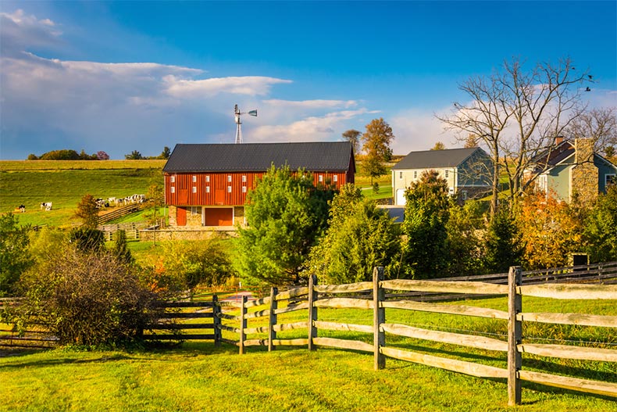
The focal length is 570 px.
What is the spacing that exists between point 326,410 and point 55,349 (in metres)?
8.65

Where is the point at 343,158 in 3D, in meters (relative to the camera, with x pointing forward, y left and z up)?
(59.12, -3.60, 4.94)

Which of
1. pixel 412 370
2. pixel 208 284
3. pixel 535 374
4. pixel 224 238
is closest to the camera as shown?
pixel 535 374

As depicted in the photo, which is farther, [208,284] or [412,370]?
[208,284]

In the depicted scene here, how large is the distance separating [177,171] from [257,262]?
31.3 metres

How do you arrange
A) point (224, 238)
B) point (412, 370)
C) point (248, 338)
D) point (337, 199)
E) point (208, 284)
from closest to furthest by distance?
point (412, 370), point (248, 338), point (337, 199), point (208, 284), point (224, 238)

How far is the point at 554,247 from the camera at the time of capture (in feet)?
101

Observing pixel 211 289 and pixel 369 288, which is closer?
pixel 369 288

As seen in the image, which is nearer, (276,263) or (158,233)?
(276,263)

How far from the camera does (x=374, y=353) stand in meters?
9.58

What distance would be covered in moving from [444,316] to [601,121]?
1814 inches

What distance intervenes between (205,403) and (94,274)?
6144 millimetres

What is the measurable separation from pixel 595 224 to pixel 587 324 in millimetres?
28776

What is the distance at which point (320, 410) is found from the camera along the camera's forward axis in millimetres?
7559

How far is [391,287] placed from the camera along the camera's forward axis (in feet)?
30.0

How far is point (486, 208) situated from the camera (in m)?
62.1

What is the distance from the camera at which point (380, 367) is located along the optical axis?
9438 millimetres

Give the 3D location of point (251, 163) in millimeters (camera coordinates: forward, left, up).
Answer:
(60844, 6125, 4500)

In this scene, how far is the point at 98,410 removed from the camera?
26.6 ft

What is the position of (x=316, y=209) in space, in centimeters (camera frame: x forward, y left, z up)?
(3325, -48, -18)

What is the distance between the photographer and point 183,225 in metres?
61.8

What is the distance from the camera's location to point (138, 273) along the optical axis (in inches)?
582

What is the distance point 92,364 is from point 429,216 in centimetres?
1892
